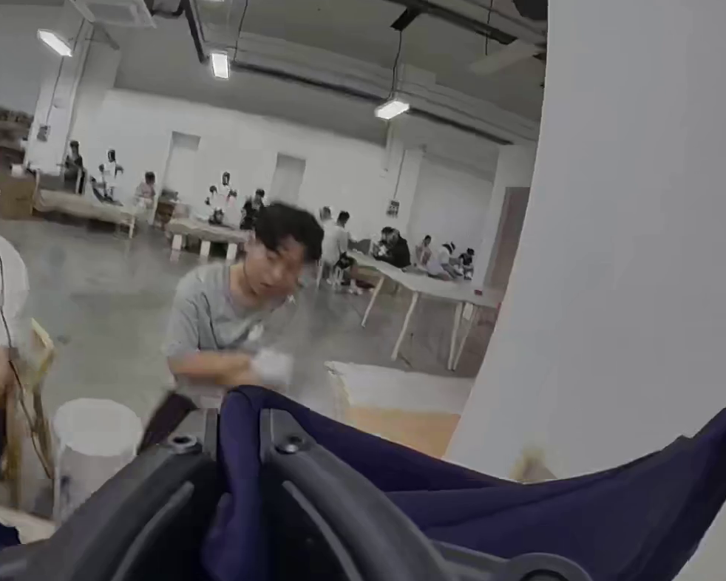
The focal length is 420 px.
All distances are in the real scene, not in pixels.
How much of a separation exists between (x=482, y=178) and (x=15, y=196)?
8.659 metres

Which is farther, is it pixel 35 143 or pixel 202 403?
pixel 35 143

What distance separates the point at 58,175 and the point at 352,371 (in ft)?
22.329

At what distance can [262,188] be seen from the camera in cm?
753.8

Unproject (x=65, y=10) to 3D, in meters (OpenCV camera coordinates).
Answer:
(-5.520, -5.572, 5.494)

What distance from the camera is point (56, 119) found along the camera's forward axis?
6.018m

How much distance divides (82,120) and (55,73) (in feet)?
3.832

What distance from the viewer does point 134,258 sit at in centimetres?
540.8

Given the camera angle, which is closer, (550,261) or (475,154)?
(550,261)

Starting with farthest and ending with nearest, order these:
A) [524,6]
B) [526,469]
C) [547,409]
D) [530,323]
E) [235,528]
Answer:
[524,6] > [530,323] > [547,409] > [526,469] > [235,528]

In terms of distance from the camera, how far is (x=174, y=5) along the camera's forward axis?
4.535 meters

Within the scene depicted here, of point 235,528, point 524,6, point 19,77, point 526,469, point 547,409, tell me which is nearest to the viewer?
point 235,528

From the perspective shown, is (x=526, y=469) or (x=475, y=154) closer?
(x=526, y=469)

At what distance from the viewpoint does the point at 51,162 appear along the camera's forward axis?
6.171 metres

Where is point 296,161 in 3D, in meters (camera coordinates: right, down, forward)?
(-1.185, -2.423, 7.600)

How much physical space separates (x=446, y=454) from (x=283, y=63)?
8028 millimetres

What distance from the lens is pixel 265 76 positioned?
284.27 inches

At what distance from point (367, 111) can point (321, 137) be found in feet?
3.625

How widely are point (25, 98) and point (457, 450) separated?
29.502 feet

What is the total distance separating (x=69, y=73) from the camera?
5902 mm

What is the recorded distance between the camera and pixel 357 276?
701.0 centimetres

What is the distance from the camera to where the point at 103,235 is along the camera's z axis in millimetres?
6064

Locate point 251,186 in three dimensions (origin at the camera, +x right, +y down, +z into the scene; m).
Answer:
(-2.034, -1.942, 7.479)
